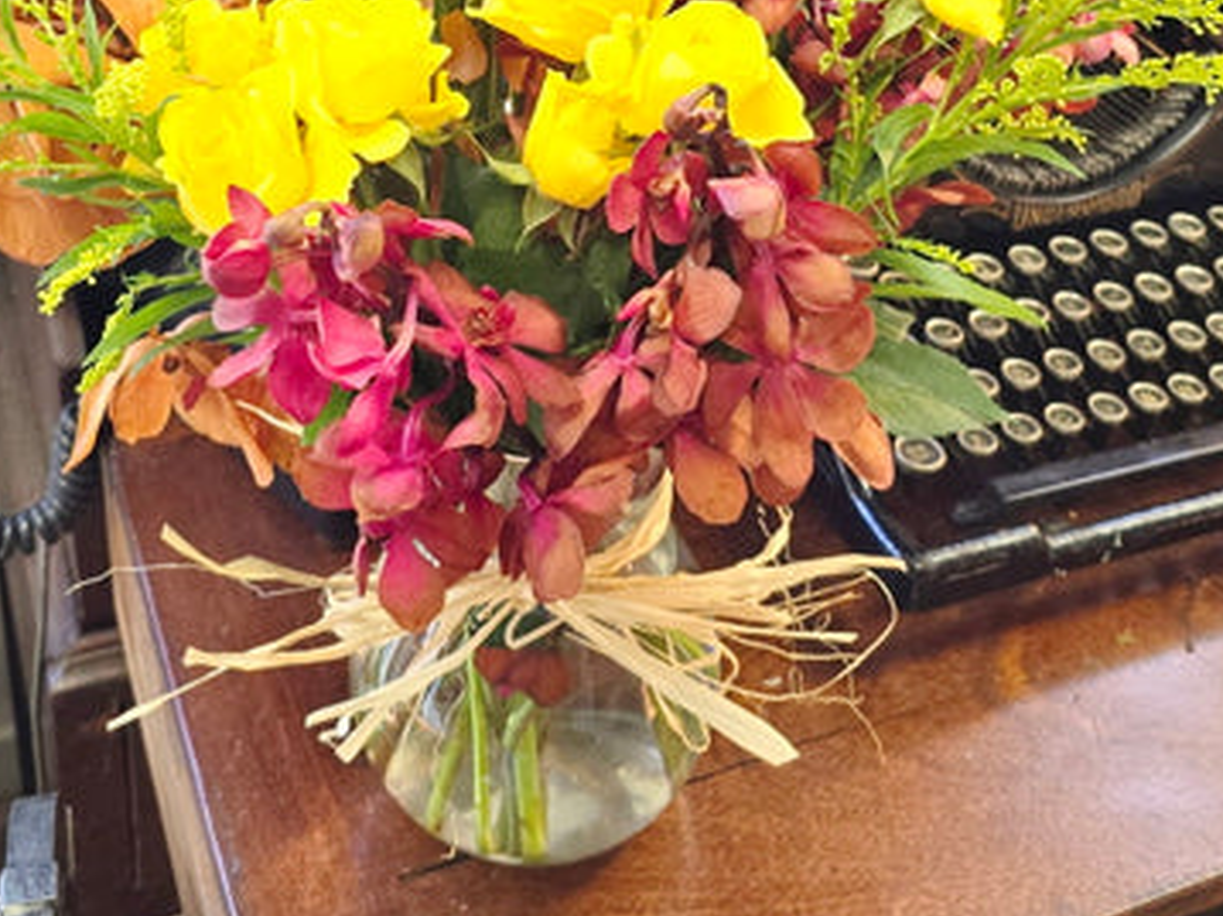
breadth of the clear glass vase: 12.1 centimeters
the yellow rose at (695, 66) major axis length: 6.2 centimeters
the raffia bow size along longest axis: 26.8 centimeters
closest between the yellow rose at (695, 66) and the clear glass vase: The yellow rose
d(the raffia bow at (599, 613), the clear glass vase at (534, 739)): 8.2 centimeters
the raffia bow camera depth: 96.9 centimeters
